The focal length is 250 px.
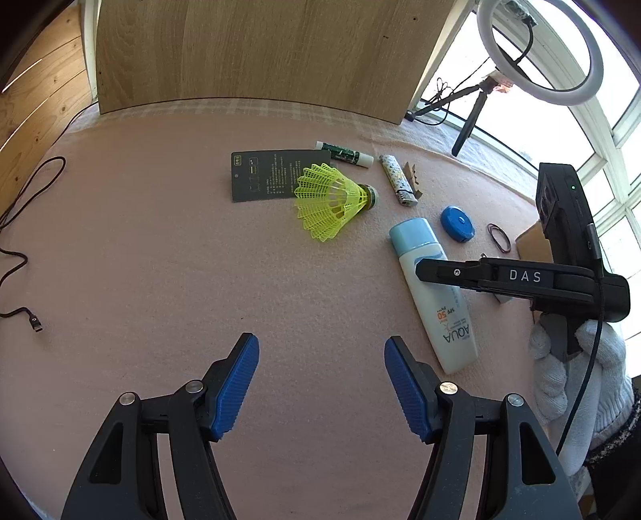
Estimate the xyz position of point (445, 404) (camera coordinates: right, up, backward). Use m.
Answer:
(0.040, -0.042, -0.066)

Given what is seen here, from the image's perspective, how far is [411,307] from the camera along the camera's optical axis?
0.209 metres

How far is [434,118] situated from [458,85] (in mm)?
129

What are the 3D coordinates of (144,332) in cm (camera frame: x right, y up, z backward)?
(-12.9, -4.2, -14.4)

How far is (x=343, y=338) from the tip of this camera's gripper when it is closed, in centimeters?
5.6

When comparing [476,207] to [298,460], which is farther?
[476,207]

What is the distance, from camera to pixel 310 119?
305 mm

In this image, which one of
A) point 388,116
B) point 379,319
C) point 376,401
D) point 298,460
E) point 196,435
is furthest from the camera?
point 388,116

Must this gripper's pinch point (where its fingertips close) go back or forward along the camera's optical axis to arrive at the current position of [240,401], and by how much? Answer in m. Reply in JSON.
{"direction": "back", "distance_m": 0.046}

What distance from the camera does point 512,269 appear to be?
0.111 metres

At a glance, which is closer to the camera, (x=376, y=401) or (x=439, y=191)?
(x=376, y=401)

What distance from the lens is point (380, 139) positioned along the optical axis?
31.2 centimetres

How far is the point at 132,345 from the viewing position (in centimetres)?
13.7

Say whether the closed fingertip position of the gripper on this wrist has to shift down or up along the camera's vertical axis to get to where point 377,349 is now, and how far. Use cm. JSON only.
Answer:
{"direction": "down", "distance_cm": 2.3}

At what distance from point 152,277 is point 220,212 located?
83 millimetres

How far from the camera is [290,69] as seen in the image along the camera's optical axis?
272mm

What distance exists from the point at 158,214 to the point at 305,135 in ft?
0.668

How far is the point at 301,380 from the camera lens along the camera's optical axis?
0.529 feet

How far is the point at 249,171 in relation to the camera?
210mm

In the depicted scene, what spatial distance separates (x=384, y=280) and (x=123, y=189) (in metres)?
0.280

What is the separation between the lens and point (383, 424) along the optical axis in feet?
0.521

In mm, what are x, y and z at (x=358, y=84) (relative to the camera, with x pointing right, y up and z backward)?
(59, 301, -303)

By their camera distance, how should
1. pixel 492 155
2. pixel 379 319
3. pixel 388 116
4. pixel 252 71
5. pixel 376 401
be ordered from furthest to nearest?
pixel 492 155, pixel 388 116, pixel 252 71, pixel 379 319, pixel 376 401

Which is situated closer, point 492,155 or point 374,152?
point 374,152

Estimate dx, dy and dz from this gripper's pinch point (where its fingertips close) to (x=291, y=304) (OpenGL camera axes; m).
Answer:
(-0.022, 0.013, -0.053)

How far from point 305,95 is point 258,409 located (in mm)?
408

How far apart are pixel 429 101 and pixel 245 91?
35.3 cm
